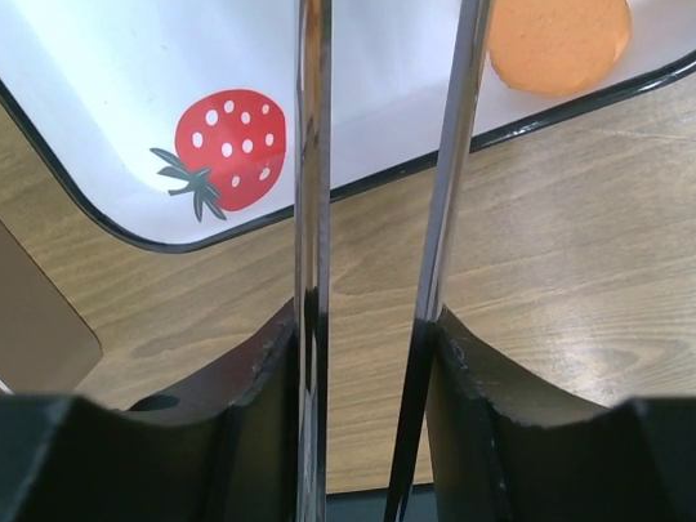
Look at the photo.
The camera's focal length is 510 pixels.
Q: camera to the spot at pixel (286, 241) distance pls
Roughly is fine. Tell me briefly.
A: The camera is 23 cm from the spot at pixel (286, 241).
Q: So how far away from us is the spot at pixel (639, 172) in this picture? Roughly is fine. Tell me briefly.
A: Roughly 17 cm from the viewpoint.
Q: Depth reading at the spot at pixel (101, 41)? Roughly is fine. Tell me briefly.
A: About 19 cm from the camera.
